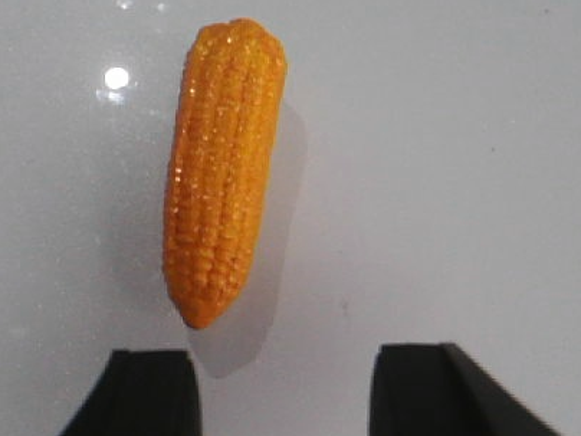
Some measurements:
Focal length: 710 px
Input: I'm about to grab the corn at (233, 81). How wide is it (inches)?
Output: 1.6 inches
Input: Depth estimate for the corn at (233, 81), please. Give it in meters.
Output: 0.304 meters
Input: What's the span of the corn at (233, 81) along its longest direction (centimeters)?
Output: 13.8 centimeters
